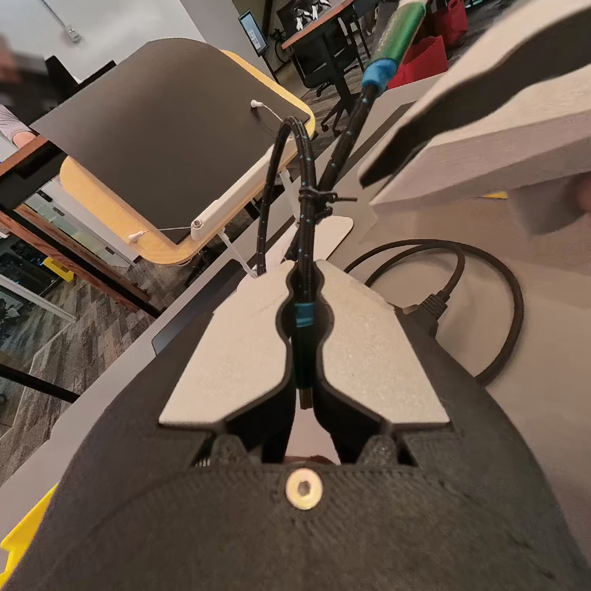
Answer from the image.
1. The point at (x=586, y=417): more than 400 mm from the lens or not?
no
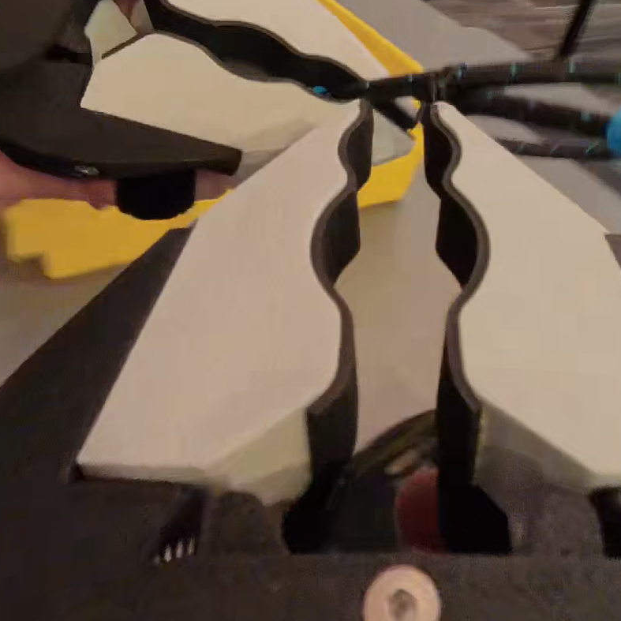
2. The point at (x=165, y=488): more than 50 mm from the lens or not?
yes
